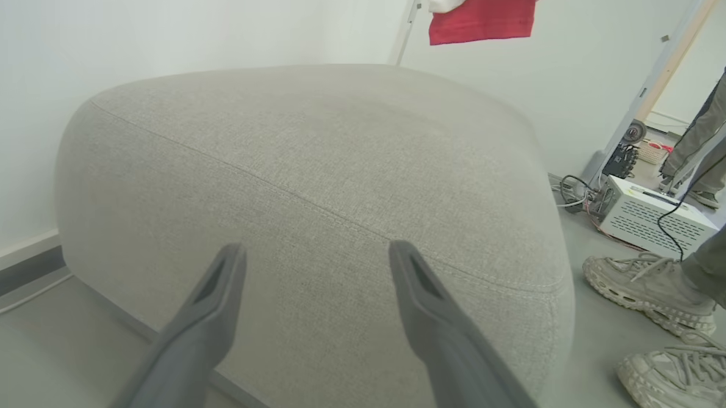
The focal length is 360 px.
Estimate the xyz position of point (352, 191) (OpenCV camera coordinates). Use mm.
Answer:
(-9, -10, 290)

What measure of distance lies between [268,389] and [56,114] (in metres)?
0.451

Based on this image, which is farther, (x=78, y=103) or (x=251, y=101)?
(x=78, y=103)

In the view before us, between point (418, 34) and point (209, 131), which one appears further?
point (418, 34)

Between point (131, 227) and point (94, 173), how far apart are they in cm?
6.8

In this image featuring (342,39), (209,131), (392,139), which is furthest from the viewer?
(342,39)

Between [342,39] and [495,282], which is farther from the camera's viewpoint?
[342,39]

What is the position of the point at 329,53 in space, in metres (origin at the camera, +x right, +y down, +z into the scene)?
(-0.101, -0.455, 1.082)

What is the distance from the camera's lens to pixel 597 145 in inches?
52.29

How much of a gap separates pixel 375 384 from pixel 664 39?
1411mm

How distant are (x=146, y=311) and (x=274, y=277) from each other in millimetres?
188

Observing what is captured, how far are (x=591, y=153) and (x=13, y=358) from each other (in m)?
1.598

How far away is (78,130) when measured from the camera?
34.0 cm

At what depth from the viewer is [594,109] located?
129.2 centimetres

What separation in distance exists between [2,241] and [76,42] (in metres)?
0.296

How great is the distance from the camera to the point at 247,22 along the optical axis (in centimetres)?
69.0

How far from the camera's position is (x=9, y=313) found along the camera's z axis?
43.1cm

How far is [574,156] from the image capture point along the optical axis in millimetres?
1367

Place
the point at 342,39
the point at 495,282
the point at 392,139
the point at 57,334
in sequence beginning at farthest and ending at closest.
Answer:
the point at 342,39
the point at 57,334
the point at 392,139
the point at 495,282

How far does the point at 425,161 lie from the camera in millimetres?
348

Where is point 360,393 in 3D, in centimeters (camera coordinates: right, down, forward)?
(-0.2, 15.4, 29.3)

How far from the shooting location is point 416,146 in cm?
36.9

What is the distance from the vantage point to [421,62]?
4.760 ft
